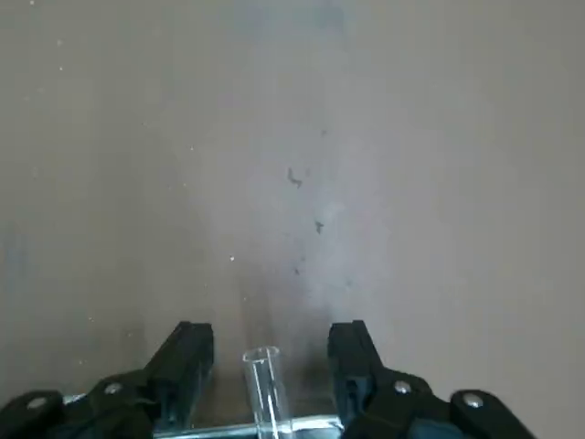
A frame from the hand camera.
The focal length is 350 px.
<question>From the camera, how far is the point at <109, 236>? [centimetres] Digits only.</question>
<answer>21.9</answer>
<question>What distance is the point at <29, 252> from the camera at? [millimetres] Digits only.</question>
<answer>215</answer>
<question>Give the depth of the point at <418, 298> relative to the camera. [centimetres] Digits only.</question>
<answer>21.9</answer>
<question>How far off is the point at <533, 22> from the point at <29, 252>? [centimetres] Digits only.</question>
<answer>37.9</answer>
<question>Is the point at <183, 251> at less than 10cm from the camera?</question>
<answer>no</answer>
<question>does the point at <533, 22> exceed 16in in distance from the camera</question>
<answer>no</answer>
